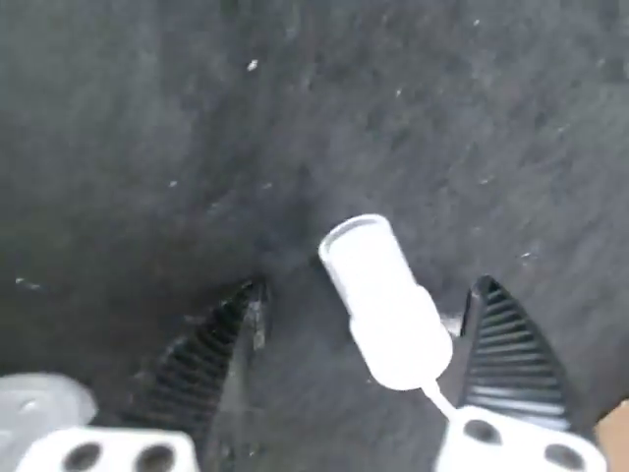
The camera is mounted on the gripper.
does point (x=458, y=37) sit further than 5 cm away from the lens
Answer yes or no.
yes
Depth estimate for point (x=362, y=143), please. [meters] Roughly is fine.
approximately 0.11 m
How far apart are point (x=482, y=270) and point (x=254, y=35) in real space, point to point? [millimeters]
approximately 92 mm
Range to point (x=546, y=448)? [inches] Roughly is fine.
approximately 3 in
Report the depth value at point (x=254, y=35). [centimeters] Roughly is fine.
approximately 9 cm
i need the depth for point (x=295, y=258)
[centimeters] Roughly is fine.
approximately 12 cm
